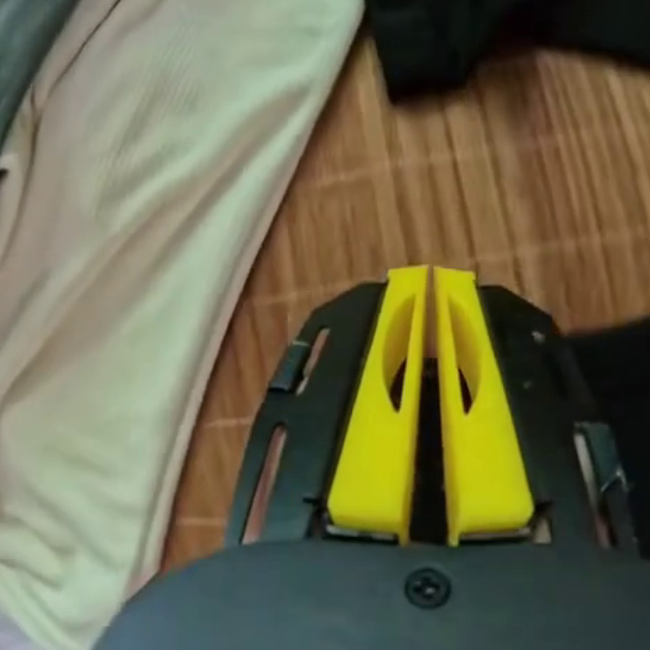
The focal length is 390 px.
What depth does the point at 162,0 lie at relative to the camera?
0.630 ft

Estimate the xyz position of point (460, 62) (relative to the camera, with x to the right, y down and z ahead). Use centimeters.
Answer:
(7.6, -16.1, 19.6)

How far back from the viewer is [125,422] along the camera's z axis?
0.259 m

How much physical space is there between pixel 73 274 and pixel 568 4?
1.215 feet

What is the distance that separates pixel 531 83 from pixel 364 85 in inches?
4.28

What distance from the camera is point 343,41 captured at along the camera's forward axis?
20.9 centimetres

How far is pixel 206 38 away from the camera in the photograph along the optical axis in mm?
207

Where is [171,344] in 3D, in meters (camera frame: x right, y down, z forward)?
(-0.098, 0.013, 0.247)

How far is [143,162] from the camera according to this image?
0.216m

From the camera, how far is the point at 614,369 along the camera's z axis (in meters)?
0.190

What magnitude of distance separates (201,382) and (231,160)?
0.138 meters

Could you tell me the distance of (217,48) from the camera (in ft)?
0.689

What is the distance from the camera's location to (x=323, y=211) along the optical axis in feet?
0.767

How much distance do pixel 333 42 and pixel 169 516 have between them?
343 mm

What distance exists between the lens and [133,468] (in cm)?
26.0

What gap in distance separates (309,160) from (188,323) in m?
0.125

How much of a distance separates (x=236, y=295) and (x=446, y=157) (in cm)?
15.3

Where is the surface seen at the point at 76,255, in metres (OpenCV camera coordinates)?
(-0.161, -0.039, 0.229)
